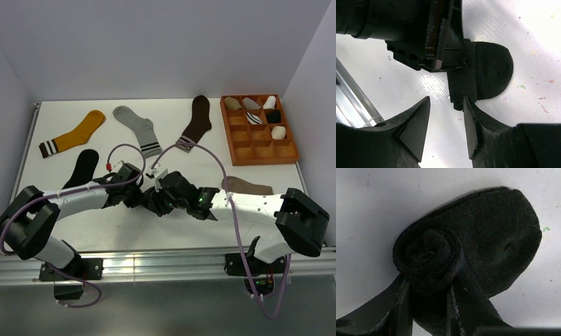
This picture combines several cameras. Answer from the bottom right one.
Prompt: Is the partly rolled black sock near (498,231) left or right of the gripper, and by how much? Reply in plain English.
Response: It comes to 3.8 centimeters right.

